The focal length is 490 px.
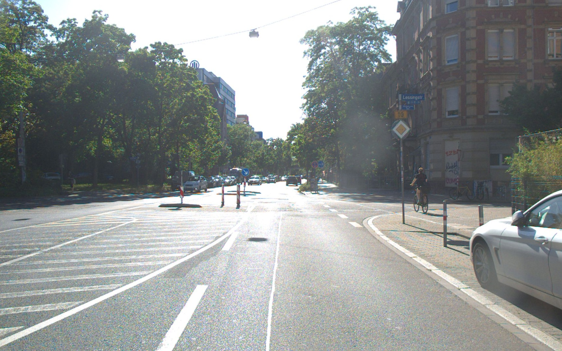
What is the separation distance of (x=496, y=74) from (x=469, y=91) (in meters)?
2.20

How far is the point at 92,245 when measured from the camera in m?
10.0

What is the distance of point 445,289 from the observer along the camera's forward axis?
21.6 ft

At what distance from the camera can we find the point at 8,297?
19.4 ft

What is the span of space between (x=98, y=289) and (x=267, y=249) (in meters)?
4.02

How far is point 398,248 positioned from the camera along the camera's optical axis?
10167mm

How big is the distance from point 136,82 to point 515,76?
102ft

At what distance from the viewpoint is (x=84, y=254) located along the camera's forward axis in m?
9.08

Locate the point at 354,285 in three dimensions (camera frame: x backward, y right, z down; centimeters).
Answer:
(-677, 102, 146)

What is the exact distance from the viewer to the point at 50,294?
20.0 feet

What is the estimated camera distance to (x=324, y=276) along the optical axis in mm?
7219

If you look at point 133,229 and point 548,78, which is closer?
point 133,229

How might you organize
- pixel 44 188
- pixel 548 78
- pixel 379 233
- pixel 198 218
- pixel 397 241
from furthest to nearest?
pixel 44 188, pixel 548 78, pixel 198 218, pixel 379 233, pixel 397 241

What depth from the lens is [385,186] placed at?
41951 mm

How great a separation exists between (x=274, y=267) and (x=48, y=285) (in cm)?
332

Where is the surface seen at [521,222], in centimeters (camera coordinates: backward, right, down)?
(-579, 289, 53)

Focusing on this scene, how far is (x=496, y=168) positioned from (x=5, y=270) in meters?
31.8

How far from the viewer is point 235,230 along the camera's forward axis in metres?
12.9

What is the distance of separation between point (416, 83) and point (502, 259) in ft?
122

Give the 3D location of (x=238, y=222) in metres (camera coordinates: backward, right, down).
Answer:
(-15.11, -1.34, 1.39)

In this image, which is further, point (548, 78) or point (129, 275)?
point (548, 78)

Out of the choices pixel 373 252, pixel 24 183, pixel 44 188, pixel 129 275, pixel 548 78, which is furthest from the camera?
pixel 44 188

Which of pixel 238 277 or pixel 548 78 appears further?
pixel 548 78
